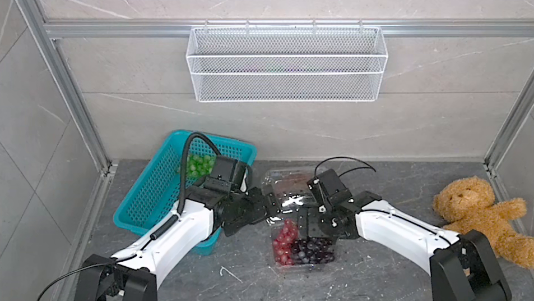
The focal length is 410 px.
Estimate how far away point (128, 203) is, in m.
1.010
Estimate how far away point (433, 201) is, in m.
1.118
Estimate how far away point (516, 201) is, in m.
0.972
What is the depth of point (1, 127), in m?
0.819
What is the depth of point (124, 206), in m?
1.005
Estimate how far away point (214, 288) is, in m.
0.972
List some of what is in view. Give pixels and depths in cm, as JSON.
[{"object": "white wire mesh shelf", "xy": [227, 69], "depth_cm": 95.5}]
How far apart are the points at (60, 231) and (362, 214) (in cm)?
78.3
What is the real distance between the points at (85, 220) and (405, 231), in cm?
91.2
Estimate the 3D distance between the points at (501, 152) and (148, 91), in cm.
102.5
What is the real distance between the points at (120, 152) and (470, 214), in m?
0.995
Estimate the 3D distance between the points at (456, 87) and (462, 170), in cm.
26.9
